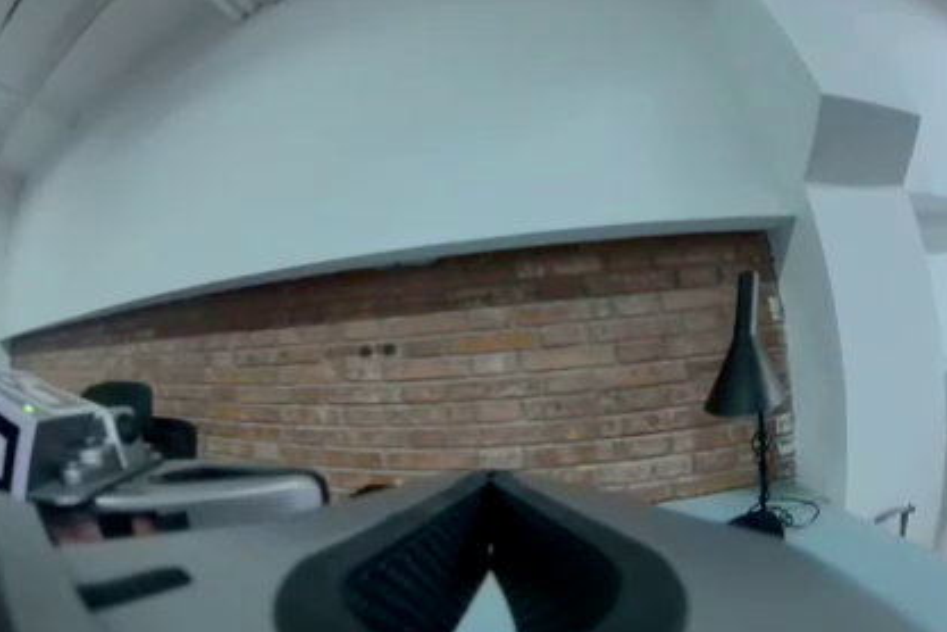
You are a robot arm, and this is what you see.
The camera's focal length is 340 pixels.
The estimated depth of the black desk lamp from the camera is 47.9 centimeters.
